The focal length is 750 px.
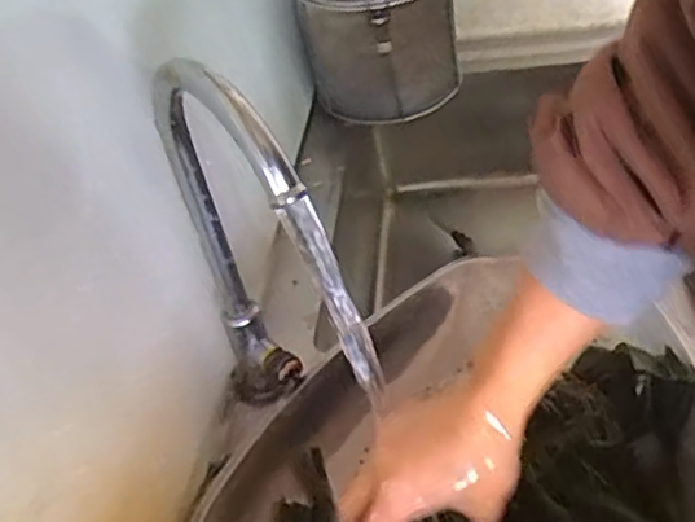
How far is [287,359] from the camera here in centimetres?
59.6

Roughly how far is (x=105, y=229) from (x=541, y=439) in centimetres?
31.1

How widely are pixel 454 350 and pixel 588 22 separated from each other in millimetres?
640

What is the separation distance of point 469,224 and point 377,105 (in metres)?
0.30

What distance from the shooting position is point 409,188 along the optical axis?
1140 millimetres

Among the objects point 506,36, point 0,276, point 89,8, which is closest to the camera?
point 0,276

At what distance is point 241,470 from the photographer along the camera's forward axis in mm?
558

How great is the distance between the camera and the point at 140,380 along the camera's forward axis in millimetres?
527

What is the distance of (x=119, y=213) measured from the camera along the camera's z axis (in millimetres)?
526

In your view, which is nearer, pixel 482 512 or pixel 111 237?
pixel 482 512

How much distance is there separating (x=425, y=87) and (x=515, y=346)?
580 mm

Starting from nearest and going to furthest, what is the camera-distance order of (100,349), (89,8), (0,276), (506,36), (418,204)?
(0,276)
(100,349)
(89,8)
(506,36)
(418,204)

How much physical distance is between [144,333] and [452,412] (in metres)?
0.22

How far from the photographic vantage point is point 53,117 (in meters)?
0.47

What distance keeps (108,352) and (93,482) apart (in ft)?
0.24

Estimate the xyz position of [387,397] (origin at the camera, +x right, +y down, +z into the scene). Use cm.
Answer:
(3.3, 10.4, 59.4)

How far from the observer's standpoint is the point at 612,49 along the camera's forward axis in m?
0.35

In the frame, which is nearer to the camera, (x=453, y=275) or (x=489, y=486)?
(x=489, y=486)

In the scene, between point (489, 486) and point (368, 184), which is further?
point (368, 184)

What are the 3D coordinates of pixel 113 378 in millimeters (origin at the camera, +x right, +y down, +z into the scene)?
(-139, 70, 493)

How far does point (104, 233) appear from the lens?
1.668 feet

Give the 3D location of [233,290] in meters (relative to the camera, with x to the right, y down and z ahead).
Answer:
(-0.082, 0.021, 0.587)

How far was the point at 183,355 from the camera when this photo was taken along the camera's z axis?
0.57m
